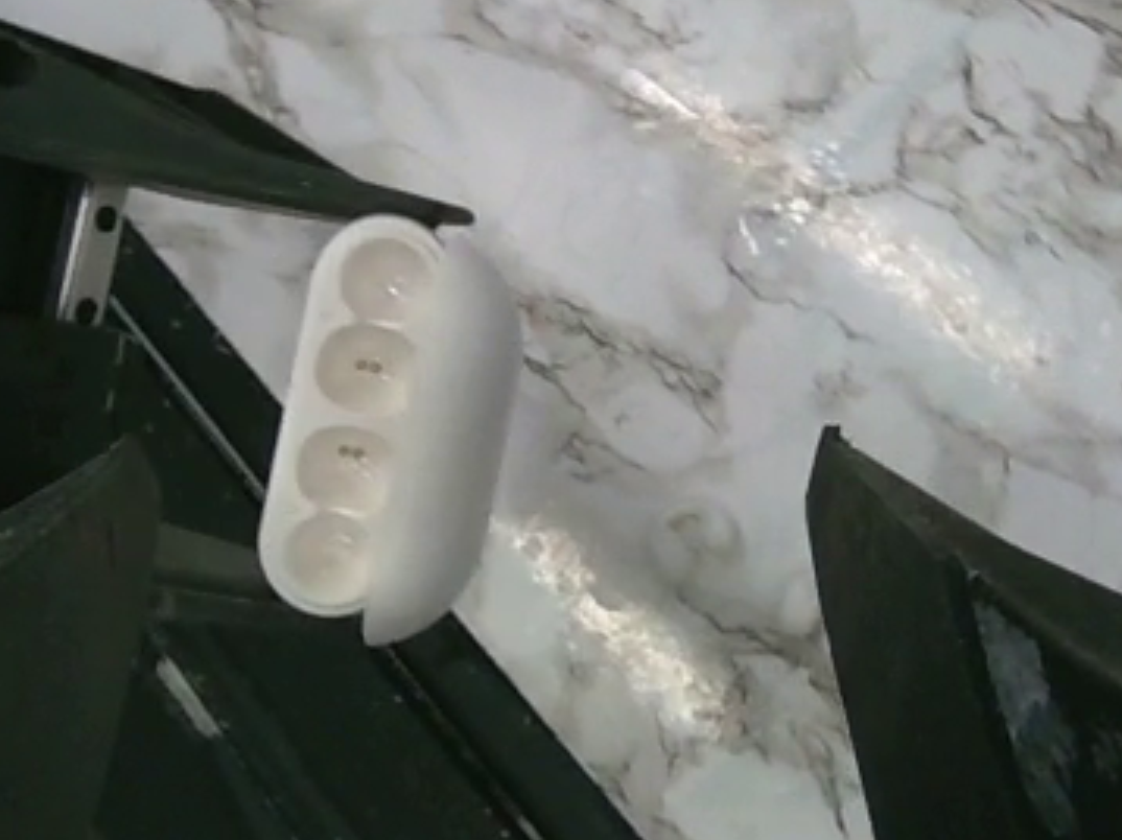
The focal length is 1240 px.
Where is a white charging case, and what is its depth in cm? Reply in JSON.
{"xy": [399, 409], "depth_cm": 20.1}
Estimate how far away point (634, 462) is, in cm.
40.2
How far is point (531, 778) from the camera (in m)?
0.395
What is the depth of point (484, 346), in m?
0.205
